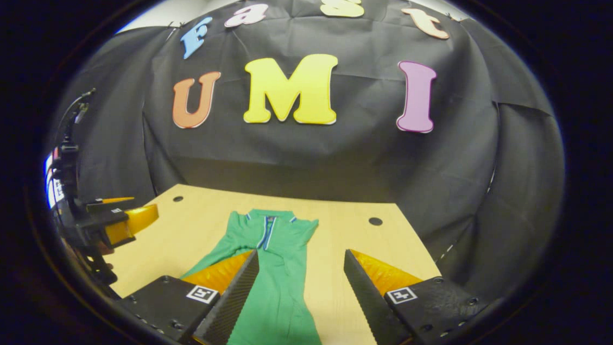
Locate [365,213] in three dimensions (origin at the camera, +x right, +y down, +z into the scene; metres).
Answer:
(0.230, 0.179, 0.626)

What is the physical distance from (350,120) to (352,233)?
0.421m

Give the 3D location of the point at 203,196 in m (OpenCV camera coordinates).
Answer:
(-0.457, 0.120, 0.666)

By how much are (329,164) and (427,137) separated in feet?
1.312

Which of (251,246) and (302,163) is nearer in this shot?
(251,246)

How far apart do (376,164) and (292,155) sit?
1.024 feet

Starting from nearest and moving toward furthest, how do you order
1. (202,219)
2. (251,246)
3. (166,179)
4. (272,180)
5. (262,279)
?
(262,279)
(251,246)
(202,219)
(272,180)
(166,179)

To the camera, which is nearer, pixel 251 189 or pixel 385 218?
pixel 385 218

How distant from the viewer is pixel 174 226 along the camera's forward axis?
0.439 meters

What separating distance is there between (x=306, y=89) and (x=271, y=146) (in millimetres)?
268

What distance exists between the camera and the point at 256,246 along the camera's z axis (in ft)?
1.346

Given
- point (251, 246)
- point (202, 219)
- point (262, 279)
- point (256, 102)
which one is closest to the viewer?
point (262, 279)

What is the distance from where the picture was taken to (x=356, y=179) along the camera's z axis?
0.649 metres

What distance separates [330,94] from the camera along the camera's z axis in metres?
0.531

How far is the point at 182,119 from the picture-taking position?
2.044 feet

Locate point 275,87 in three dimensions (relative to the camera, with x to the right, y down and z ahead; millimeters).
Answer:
(-111, -349, 548)

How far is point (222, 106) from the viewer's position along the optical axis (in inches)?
23.35

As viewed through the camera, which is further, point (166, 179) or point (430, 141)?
point (166, 179)

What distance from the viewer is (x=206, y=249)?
0.383 metres

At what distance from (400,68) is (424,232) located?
0.764 meters

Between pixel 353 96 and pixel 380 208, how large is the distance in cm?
50.5

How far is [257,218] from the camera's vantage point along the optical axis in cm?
55.3

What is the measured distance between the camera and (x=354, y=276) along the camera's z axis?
109mm
